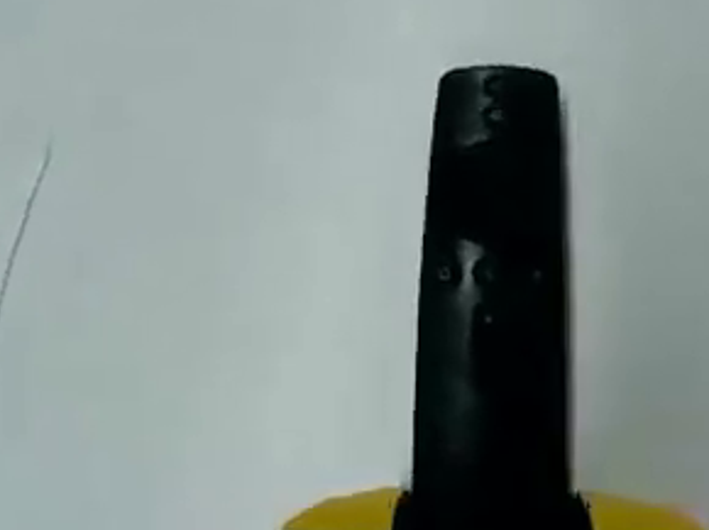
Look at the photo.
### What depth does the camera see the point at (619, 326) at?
Approximately 13.2 centimeters

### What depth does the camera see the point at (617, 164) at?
Approximately 14.6 centimeters

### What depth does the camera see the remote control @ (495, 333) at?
Approximately 11.4 centimeters

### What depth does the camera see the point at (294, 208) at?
Approximately 17.2 centimeters

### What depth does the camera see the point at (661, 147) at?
Approximately 14.3 centimeters

